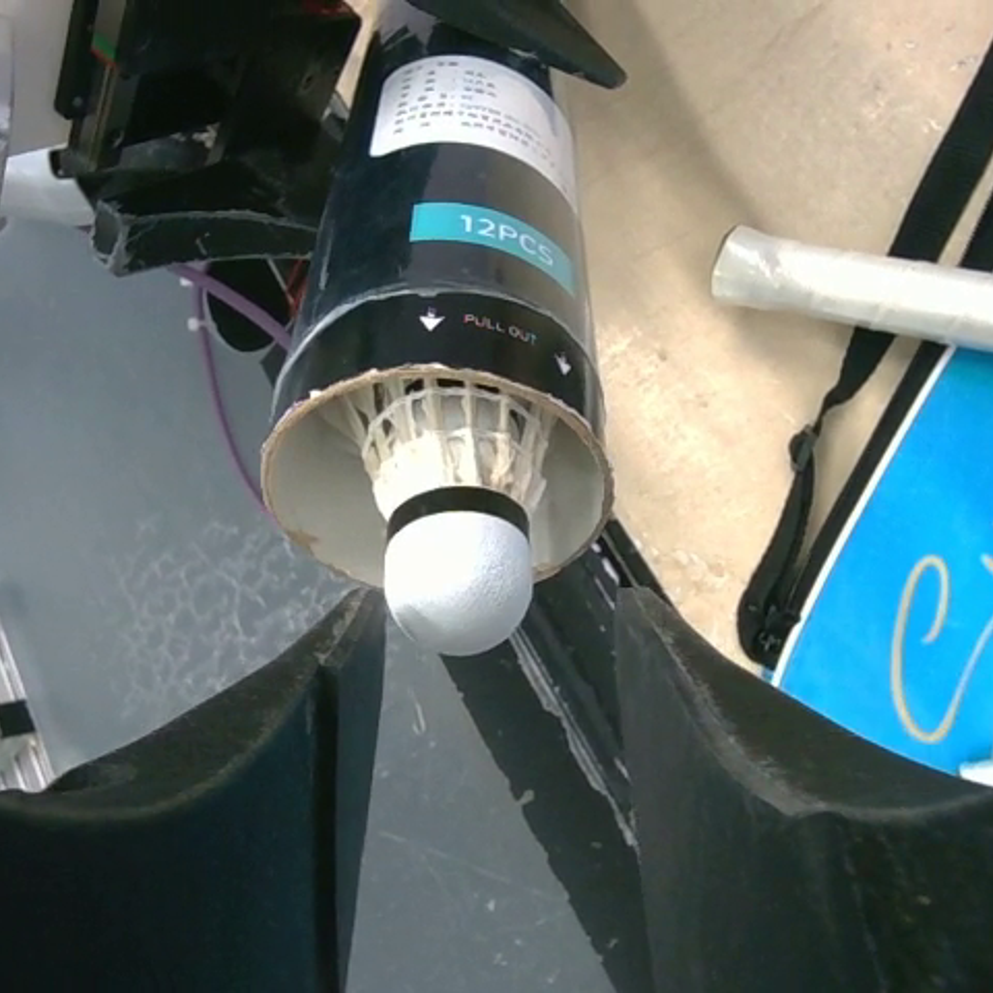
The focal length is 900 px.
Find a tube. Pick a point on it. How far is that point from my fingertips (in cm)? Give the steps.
Where the fingertips would meet: at (499, 603), depth ≈ 15.0 cm
Tube: at (456, 228), depth ≈ 17.3 cm
Forward = object depth - fingertip depth = 17.3 - 15.0 = 2.3 cm
Right of the fingertips ≈ -0.9 cm
Down from the fingertips ≈ -7.0 cm
Straight-line distance = sqrt(forward^2 + right^2 + down^2) = sqrt(2.3^2 + (-0.9)^2 + (-7.0)^2) = 7.4 cm
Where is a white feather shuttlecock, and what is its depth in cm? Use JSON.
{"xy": [456, 557], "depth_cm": 15.0}
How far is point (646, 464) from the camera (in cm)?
41.4
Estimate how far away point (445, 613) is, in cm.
15.1
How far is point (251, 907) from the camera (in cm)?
7.1
